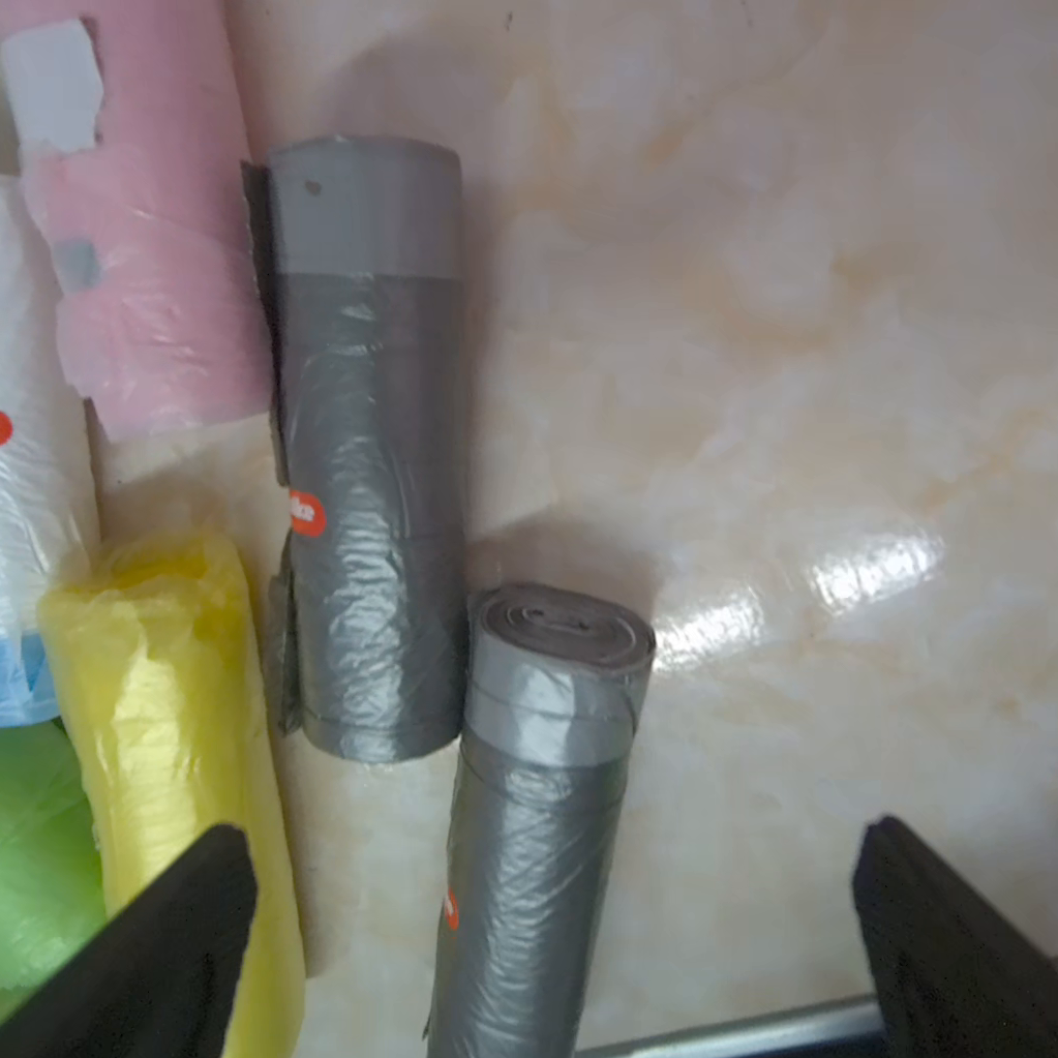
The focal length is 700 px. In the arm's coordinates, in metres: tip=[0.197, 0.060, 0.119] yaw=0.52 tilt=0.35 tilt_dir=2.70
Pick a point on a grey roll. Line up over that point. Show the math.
Grey roll: at (561, 665)
Going straight down, the gripper lands at: (624, 584)
Offset right in the image ≈ -0.011 m
Offset up in the image ≈ -0.007 m
Image right, in the arm's axes = (cos(yaw), sin(yaw)) = (cos(0.52), sin(0.52)) = (0.868, 0.497)
Image up, in the arm's axes = (-sin(yaw), cos(yaw)) = (-0.497, 0.868)
Move = offset right * image right + offset up * image up = -0.011 * (0.868, 0.497) + (-0.007) * (-0.497, 0.868) = (-0.006, -0.012) m
Goal = tip + move = (0.197, 0.060) + (-0.006, -0.012) = (0.191, 0.048) m
Length of the move = sqrt((-0.006)^2 + (-0.012)^2) = 0.013 m
Lined up to begin with (within 0.02 m)? 0.013 < 0.02, so yes
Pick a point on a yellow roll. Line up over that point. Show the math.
Yellow roll: at (153, 661)
Going straight down, the gripper lands at: (624, 584)
Offset right in the image ≈ -0.120 m
Offset up in the image ≈ -0.014 m
Image right, in the arm's axes = (cos(yaw), sin(yaw)) = (cos(0.52), sin(0.52)) = (0.868, 0.497)
Image up, in the arm's axes = (-sin(yaw), cos(yaw)) = (-0.497, 0.868)
Move = offset right * image right + offset up * image up = -0.120 * (0.868, 0.497) + (-0.014) * (-0.497, 0.868) = (-0.097, -0.072) m
Goal = tip + move = (0.197, 0.060) + (-0.097, -0.072) = (0.100, -0.012) m
Length of the move = sqrt((-0.097)^2 + (-0.072)^2) = 0.121 m
Lined up to begin with (within 0.02 m)? 0.121 >= 0.02, so no
